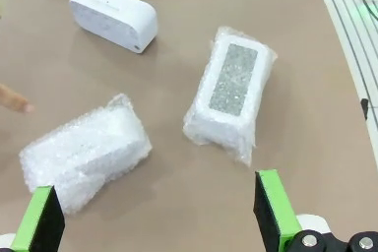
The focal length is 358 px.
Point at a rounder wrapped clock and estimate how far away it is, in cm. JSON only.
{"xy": [85, 152], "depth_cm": 38.7}
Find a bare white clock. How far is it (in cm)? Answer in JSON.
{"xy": [115, 16], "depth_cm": 50.2}
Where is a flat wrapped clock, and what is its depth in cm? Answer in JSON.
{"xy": [231, 88], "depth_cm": 44.1}
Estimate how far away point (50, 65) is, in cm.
55.3
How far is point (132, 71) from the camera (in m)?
0.536
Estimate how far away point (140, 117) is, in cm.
49.5
